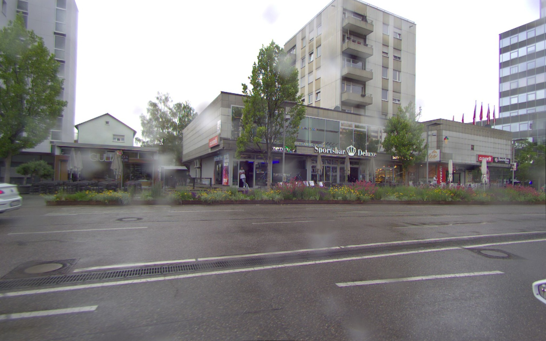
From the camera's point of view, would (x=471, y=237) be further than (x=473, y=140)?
No

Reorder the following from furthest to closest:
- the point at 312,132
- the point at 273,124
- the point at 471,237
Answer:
1. the point at 312,132
2. the point at 273,124
3. the point at 471,237

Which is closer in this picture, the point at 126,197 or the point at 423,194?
the point at 126,197

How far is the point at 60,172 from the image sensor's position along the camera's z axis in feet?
86.1

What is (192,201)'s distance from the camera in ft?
44.0

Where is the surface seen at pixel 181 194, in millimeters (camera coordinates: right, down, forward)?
(-4583, 1030, 13717)

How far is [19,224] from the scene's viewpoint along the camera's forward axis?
7497mm

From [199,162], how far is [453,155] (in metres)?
29.6

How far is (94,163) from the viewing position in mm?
32635

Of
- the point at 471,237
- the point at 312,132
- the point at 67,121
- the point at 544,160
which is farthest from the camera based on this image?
the point at 544,160

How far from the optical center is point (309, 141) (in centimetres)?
2735

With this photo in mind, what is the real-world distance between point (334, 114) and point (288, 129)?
5648 millimetres

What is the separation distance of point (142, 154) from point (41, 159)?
897 centimetres

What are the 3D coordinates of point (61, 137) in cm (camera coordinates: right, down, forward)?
(-2249, -357, 2946)

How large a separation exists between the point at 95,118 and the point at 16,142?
43539 mm

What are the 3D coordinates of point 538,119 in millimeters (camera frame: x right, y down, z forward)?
(56826, -11072, 60421)

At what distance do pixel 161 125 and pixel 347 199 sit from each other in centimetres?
5882

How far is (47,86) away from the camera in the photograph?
48.9 feet

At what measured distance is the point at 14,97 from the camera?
14.6 metres

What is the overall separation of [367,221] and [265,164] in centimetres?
1293

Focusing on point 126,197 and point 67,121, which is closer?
point 126,197

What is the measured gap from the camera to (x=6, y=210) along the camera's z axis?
7.39 metres

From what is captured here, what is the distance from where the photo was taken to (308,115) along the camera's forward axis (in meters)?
27.2
